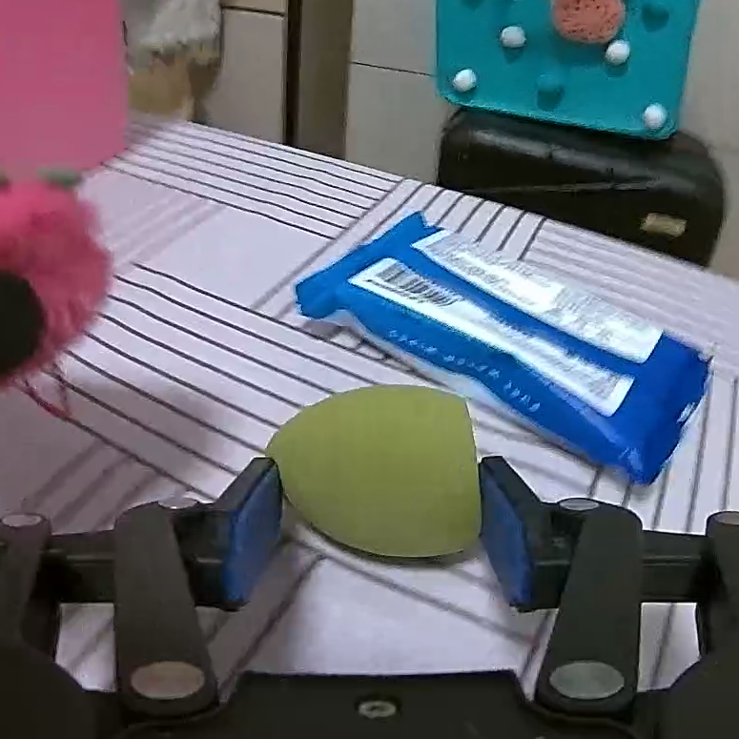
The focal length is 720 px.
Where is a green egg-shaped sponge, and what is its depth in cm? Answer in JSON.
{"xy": [379, 465], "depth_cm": 14.3}
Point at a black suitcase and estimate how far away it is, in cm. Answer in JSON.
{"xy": [654, 195], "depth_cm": 75.4}
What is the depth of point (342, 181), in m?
0.342
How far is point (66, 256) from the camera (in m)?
0.121
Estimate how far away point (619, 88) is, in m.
0.756
